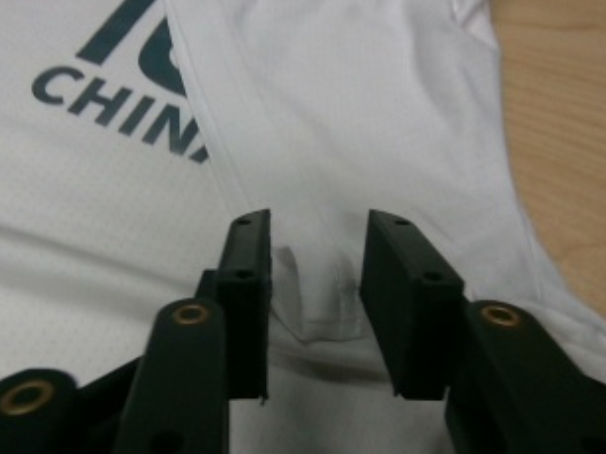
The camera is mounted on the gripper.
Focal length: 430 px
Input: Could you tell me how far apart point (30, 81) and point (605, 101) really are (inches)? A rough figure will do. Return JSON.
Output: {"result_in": 8}
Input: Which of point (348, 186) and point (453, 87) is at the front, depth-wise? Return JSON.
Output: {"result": "point (348, 186)"}
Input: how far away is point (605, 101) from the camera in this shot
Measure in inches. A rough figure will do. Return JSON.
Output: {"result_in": 6}
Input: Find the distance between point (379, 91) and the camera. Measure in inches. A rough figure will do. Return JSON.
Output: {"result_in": 6}
